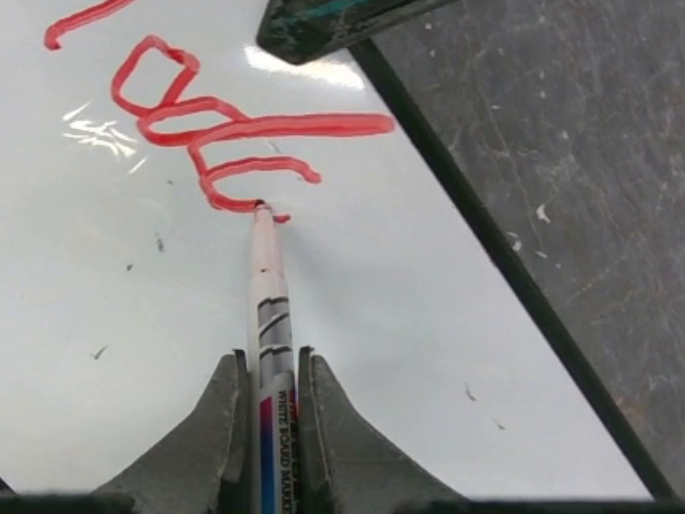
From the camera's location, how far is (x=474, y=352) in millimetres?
198

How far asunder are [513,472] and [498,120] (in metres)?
0.22

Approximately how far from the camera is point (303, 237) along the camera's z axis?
0.632 ft

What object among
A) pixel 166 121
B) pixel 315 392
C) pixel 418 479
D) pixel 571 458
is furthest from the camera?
pixel 571 458

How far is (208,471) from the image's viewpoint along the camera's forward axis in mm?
79

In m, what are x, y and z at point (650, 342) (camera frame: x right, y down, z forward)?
(0.182, 0.051, 0.427)

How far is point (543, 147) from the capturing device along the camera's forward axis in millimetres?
395

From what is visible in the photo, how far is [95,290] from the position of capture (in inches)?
8.38

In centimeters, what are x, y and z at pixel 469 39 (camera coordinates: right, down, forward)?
(6.6, -11.3, 37.6)

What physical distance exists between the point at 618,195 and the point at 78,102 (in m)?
0.32

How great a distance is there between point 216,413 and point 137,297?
0.12 m

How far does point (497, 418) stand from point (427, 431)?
2.1 centimetres

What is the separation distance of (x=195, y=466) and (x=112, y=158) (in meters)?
0.13

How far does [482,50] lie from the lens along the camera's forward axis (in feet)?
1.24

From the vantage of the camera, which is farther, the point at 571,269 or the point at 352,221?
the point at 571,269

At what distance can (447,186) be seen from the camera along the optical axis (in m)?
0.18

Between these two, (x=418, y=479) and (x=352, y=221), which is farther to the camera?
(x=352, y=221)

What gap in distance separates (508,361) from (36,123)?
14.9cm

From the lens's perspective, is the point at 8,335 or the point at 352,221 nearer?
the point at 352,221

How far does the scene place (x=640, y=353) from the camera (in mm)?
423

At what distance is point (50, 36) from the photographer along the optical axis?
0.18 metres

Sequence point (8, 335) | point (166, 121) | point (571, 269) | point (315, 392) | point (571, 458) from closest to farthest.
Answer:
point (315, 392)
point (166, 121)
point (571, 458)
point (8, 335)
point (571, 269)

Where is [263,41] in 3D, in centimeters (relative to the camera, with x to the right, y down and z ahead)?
(-1.9, -5.1, 16.8)
